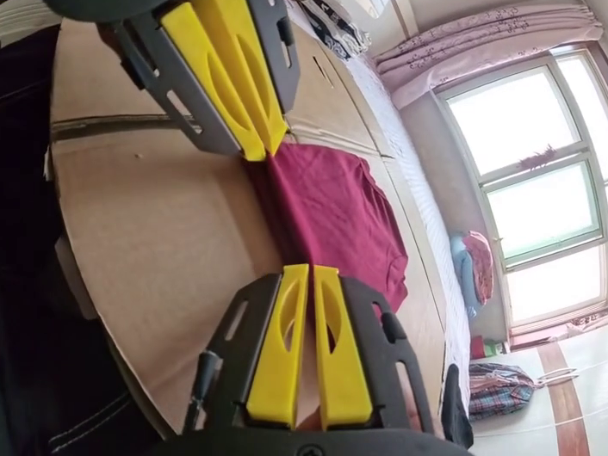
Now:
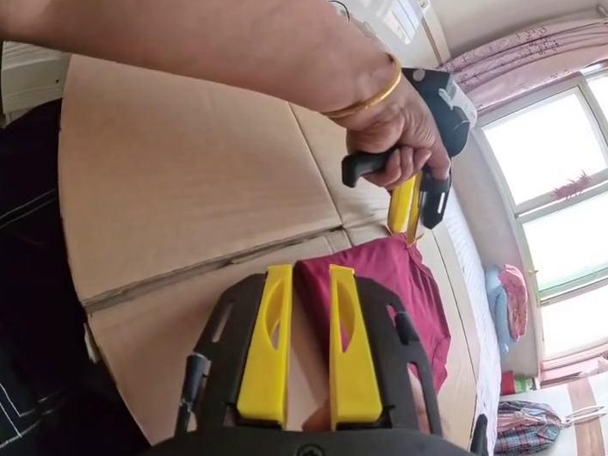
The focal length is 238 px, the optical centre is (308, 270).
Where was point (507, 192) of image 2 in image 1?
[472, 162]
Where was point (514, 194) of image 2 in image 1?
[478, 165]
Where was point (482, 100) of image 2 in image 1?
[448, 73]
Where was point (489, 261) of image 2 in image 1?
[454, 227]
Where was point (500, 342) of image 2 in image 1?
[467, 305]
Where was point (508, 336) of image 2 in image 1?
[475, 299]
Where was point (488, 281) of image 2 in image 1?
[453, 246]
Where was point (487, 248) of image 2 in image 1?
[451, 216]
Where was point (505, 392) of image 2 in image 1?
[475, 356]
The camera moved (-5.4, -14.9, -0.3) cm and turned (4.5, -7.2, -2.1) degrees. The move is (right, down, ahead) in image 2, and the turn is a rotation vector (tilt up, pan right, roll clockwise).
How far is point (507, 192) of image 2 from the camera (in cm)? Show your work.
Match in image 1: (472, 162)
Lens distortion: too large to triangulate
Depth by eye: about 245.9 cm
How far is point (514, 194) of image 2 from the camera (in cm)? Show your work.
Match in image 1: (478, 165)
Lens distortion: too large to triangulate
Depth by eye: about 249.1 cm
